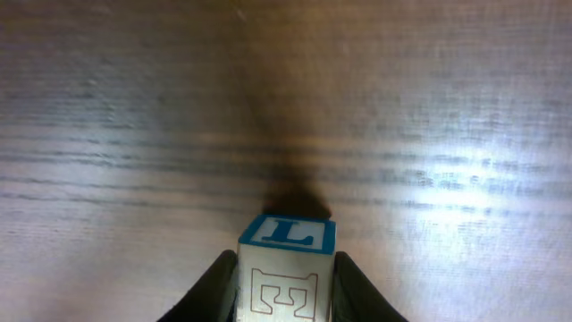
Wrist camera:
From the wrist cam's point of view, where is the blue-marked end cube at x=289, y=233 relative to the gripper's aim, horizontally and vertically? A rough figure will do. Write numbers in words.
right by zero centimetres, up by one centimetre
